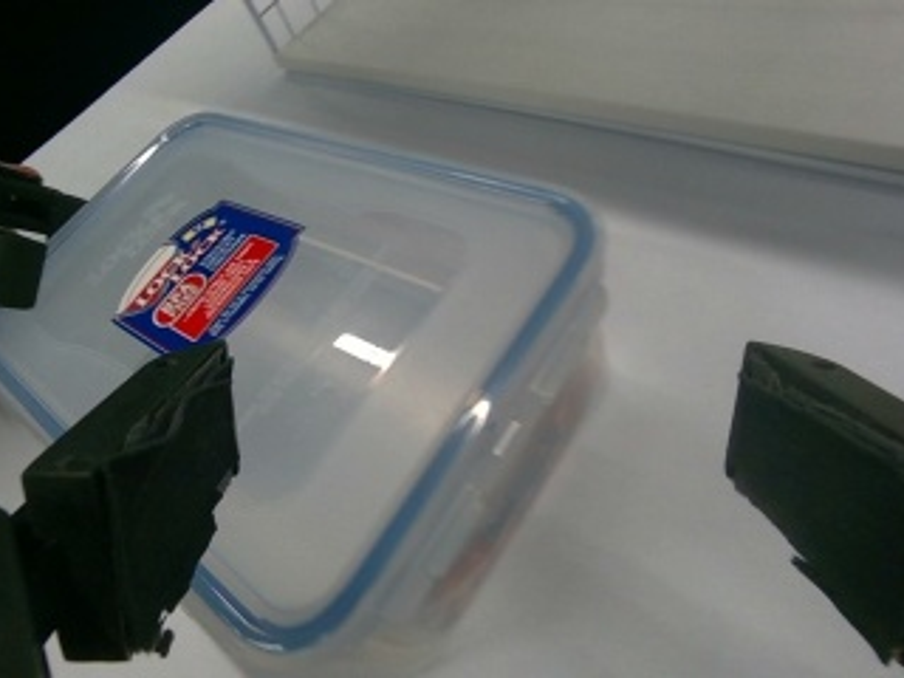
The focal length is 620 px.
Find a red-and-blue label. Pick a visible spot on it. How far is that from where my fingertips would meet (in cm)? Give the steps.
Where the fingertips would meet: pixel (477, 374), depth ≈ 11.2 cm
Red-and-blue label: pixel (207, 275), depth ≈ 19.3 cm
Forward = object depth − fingertip depth = 19.3 − 11.2 = 8.1 cm
Right of the fingertips ≈ -7.8 cm
Down from the fingertips ≈ -2.6 cm
Straight-line distance = √(forward² + right² + down²) = √(8.1² + (-7.8)² + (-2.6)²) = 11.5 cm
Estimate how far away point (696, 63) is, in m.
0.25
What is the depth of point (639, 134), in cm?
25.2
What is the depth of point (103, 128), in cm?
42.5
